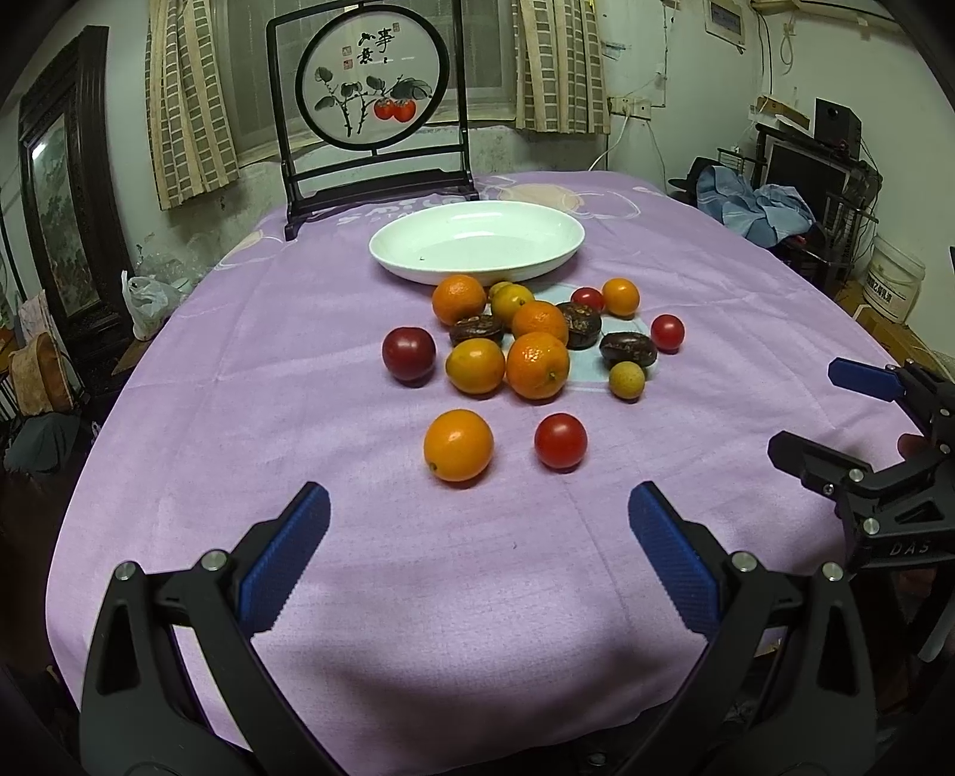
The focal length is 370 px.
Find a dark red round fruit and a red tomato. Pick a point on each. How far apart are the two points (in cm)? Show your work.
Dark red round fruit: pixel (409, 346), depth ≈ 24.6 cm
Red tomato: pixel (561, 434), depth ≈ 18.8 cm
Offset in the image plane ≈ 10.4 cm
Depth offset = 24.6 - 18.8 = 5.8 cm
Distance = √(offset in the image plane² + depth offset²) = √(10.4² + 5.8²) = 11.9 cm
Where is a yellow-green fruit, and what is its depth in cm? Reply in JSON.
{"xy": [628, 381], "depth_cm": 22.7}
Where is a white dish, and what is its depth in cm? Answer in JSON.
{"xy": [485, 240], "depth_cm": 45.2}
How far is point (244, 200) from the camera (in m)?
1.03
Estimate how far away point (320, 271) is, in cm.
41.6
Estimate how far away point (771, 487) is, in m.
0.16
